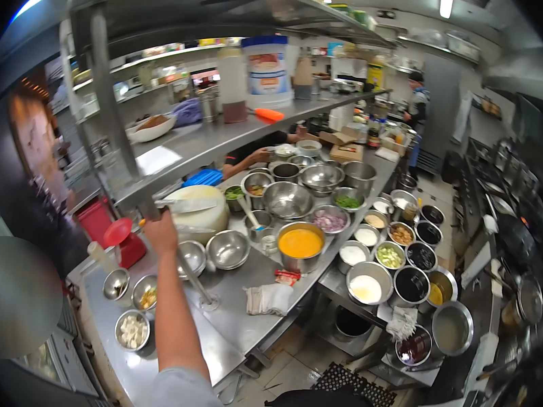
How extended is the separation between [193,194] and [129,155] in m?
0.660

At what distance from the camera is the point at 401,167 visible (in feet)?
5.294

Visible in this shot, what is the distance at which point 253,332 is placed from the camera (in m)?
0.565

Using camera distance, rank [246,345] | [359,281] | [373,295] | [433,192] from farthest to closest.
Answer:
[433,192]
[359,281]
[373,295]
[246,345]

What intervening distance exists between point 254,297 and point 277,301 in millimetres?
90

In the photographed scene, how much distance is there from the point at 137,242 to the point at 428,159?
312.4cm

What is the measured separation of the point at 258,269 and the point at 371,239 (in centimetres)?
48.1

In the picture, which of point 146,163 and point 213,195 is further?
point 213,195

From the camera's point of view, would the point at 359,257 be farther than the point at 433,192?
No

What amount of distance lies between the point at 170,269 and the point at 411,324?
0.728 m

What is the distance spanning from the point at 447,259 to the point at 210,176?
2.476m

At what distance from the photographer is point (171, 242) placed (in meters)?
0.396

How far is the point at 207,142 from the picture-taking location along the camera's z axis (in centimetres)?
60.2

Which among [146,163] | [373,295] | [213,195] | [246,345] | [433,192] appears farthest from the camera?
[433,192]

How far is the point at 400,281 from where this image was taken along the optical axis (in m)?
0.603

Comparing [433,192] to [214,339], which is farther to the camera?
[433,192]

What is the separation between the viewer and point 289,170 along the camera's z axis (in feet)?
3.622

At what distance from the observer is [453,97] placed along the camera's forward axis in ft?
6.148

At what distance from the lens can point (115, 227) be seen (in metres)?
0.711

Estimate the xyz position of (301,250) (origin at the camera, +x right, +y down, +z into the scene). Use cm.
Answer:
(10.3, 16.1, 69.7)

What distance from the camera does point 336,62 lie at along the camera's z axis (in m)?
1.226

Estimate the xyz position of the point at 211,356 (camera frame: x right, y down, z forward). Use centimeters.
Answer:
(-18.5, 46.3, 49.1)

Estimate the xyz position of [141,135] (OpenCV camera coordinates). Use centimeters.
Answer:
(-35.8, -19.1, 47.3)
